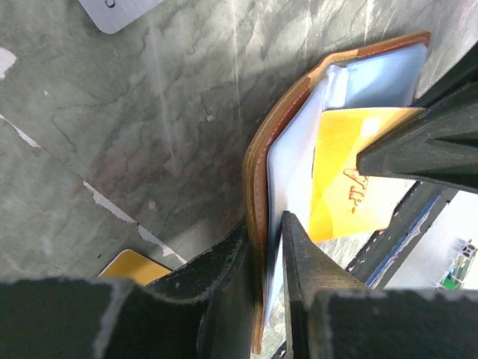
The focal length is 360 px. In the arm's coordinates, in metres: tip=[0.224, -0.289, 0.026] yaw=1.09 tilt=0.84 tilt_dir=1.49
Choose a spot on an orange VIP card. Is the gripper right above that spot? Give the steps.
Orange VIP card: pixel (352, 211)
Going straight down, the gripper lands at: (244, 200)
Gap right in the image ~ 0.060 m
Gap up in the image ~ -0.031 m
Image right, in the arm's axes = (cos(yaw), sin(yaw)) = (cos(1.09), sin(1.09)) = (0.462, 0.887)
Image up, in the arm's axes = (-sin(yaw), cos(yaw)) = (-0.887, 0.462)
Move = gap right * image right + gap up * image up = 0.060 * (0.462, 0.887) + (-0.031) * (-0.887, 0.462) = (0.055, 0.039) m
Goal = tip + move = (0.224, -0.289) + (0.055, 0.039) = (0.279, -0.250) m
Distance to move = sqrt(0.055**2 + 0.039**2) = 0.067 m
Lined up (within 0.02 m)? 0.067 >= 0.02, so no
